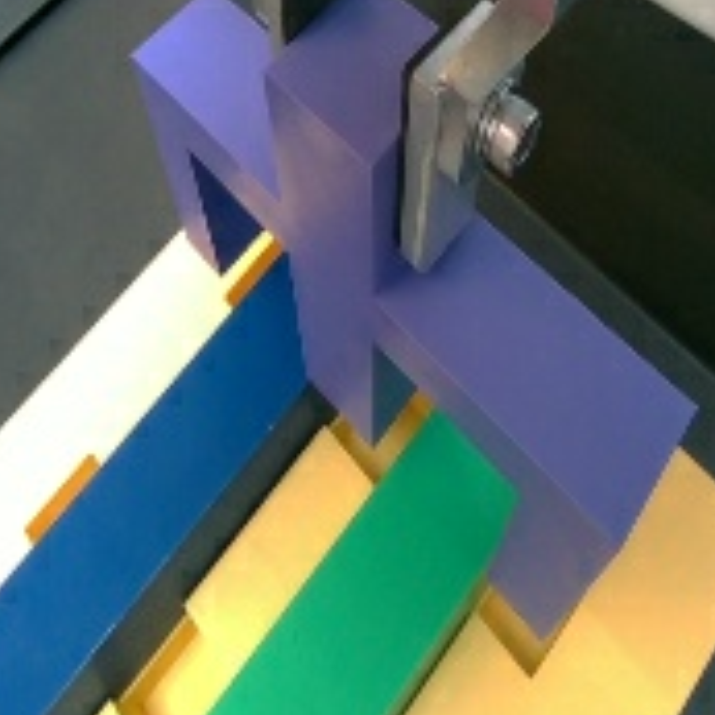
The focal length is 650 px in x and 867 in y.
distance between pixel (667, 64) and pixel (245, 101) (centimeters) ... 14.9
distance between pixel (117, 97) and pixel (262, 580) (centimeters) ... 26.7
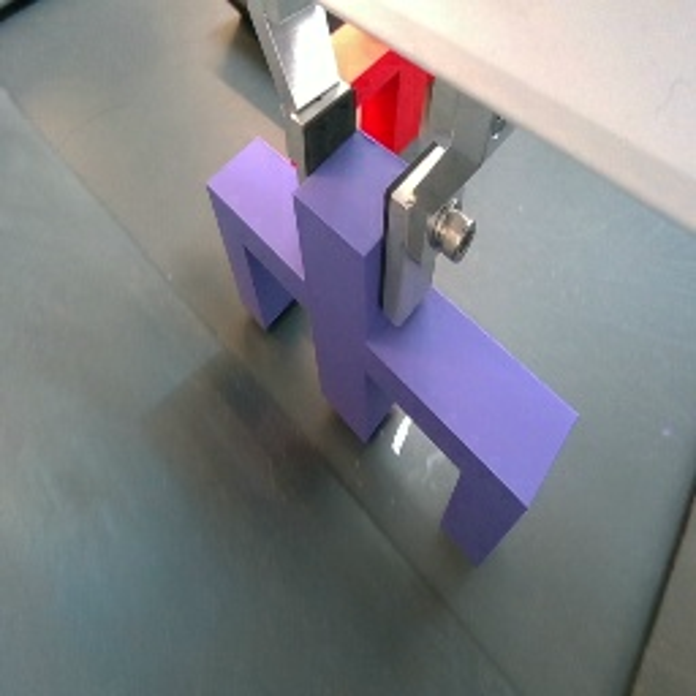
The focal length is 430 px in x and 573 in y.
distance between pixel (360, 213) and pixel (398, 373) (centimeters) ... 4.3
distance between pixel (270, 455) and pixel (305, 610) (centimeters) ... 5.6
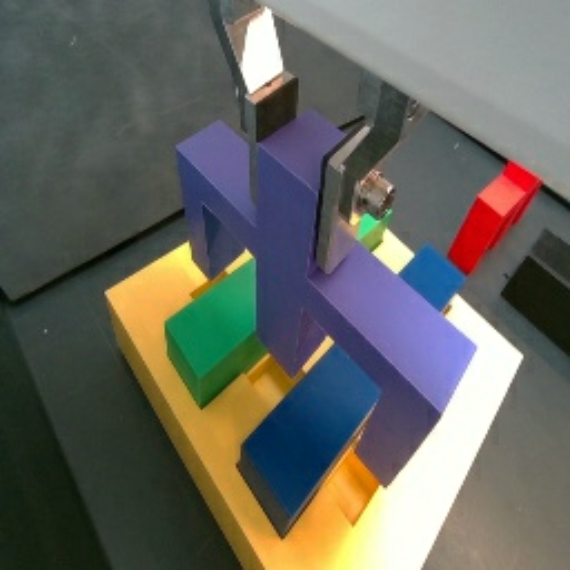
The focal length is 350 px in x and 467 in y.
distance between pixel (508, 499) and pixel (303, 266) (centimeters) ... 24.8
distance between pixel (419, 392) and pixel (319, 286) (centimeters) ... 4.8
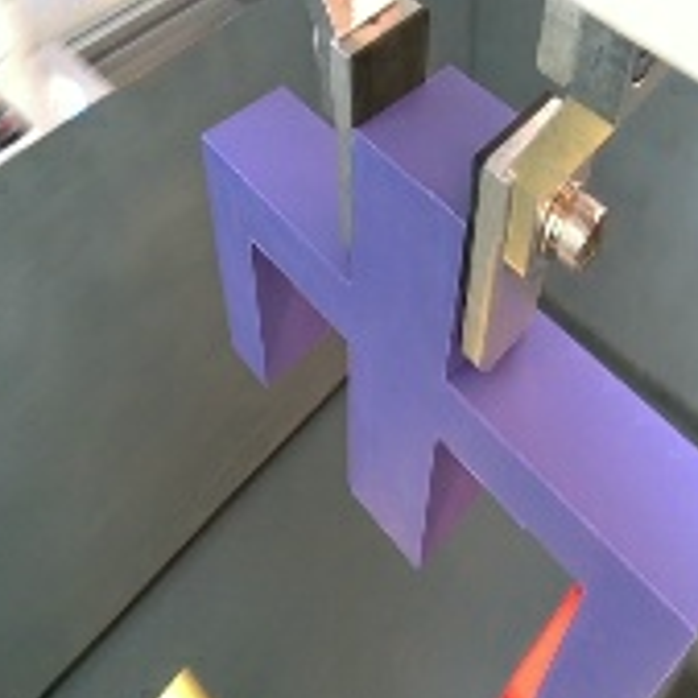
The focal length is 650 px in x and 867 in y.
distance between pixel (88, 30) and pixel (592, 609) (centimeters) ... 85.2
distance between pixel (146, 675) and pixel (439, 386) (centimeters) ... 32.0
